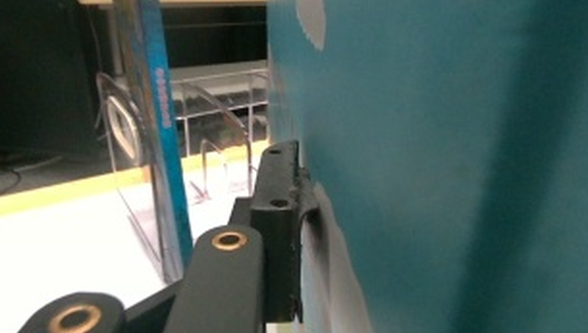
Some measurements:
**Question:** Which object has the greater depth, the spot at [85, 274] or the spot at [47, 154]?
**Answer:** the spot at [47, 154]

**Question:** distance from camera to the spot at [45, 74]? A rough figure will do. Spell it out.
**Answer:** five feet

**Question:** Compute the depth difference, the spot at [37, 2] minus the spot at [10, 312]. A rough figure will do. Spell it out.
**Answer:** four feet

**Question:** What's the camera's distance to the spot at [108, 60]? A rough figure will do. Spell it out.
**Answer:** six feet

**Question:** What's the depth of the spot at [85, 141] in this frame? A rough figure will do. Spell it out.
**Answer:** five feet

